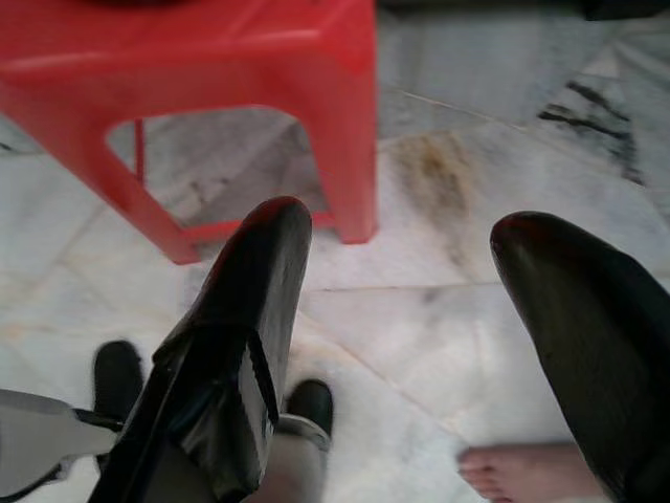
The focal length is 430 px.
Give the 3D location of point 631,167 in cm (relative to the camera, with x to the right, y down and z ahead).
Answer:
(49.6, -13.7, 70.1)

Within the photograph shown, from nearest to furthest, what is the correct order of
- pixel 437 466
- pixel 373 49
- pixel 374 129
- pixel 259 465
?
pixel 259 465 → pixel 373 49 → pixel 374 129 → pixel 437 466

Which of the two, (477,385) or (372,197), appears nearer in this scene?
(372,197)

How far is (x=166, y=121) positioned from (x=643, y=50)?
0.864 meters

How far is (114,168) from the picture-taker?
365 millimetres

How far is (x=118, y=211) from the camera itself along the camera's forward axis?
1.527 ft

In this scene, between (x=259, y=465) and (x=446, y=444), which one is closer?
(x=259, y=465)

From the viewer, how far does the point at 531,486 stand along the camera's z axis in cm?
59.0

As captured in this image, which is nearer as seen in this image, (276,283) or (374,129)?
(276,283)

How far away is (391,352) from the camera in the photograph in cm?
63.8

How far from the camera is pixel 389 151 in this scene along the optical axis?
69.6cm

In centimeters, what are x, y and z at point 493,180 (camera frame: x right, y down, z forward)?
(26.0, -11.1, 68.8)

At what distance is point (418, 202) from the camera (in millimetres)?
681

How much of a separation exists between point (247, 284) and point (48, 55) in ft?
0.819

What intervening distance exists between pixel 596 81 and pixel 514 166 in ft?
0.782

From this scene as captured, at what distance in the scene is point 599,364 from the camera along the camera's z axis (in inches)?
2.61

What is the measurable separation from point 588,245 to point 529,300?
0.017m

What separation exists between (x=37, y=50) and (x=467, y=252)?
22.91 inches

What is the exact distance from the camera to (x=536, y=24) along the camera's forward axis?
2.558 feet

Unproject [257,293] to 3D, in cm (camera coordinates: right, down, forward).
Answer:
(-1.2, 0.7, 6.3)

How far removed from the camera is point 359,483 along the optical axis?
1.984 ft

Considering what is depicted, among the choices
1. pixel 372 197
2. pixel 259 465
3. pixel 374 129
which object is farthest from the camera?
pixel 372 197

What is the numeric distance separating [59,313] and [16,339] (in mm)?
72
